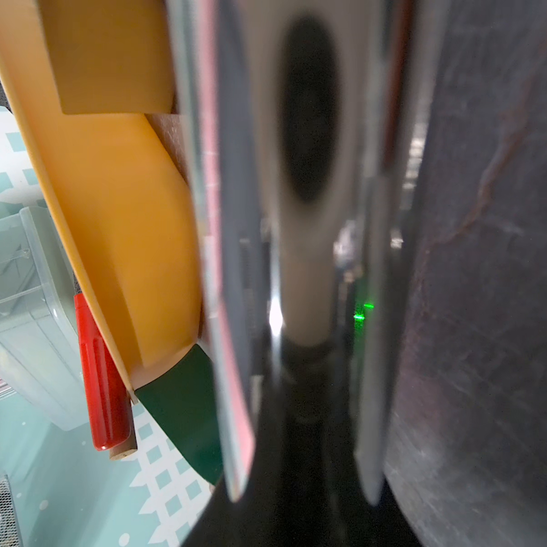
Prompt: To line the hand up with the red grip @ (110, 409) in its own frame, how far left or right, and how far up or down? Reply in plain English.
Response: To line the gripper up with the red grip @ (110, 409) in its own frame, it should move 14.1cm to the left and 10.4cm down.

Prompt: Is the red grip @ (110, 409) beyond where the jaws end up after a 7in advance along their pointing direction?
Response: no

